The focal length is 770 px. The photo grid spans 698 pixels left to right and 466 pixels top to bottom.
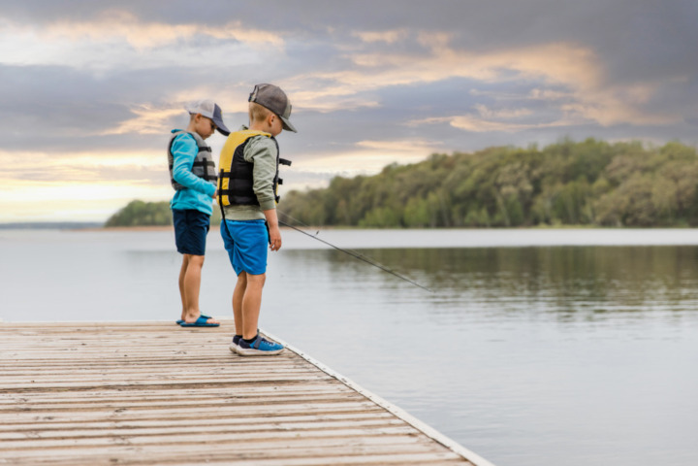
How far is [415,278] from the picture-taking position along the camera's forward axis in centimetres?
2169

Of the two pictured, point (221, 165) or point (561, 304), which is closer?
point (221, 165)

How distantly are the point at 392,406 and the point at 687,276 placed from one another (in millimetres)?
20169

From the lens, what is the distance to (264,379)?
14.7ft

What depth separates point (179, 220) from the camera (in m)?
6.43

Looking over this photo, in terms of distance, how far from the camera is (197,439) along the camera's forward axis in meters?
3.23

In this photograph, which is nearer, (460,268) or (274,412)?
(274,412)

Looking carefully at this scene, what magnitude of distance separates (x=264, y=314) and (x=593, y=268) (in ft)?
47.6

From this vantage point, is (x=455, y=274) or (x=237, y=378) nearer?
(x=237, y=378)

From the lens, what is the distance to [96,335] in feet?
20.7

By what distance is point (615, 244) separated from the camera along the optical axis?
52438 mm

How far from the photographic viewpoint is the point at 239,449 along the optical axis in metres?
3.10

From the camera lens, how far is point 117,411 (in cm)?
369

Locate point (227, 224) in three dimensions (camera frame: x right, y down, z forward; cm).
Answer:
(-78, -5, 497)

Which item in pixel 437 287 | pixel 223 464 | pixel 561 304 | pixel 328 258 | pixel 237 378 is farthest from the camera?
pixel 328 258

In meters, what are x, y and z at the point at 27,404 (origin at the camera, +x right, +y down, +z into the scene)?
(-1.59, 0.85, 3.82)

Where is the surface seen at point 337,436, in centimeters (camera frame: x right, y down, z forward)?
(-5, 87, 330)

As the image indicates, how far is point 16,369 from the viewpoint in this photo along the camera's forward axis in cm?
475

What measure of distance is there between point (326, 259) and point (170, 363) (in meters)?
30.8

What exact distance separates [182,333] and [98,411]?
271 centimetres

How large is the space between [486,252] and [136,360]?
3626 cm

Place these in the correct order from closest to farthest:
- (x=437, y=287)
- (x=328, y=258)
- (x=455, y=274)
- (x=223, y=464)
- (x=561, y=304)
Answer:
(x=223, y=464)
(x=561, y=304)
(x=437, y=287)
(x=455, y=274)
(x=328, y=258)

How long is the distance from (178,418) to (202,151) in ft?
10.3
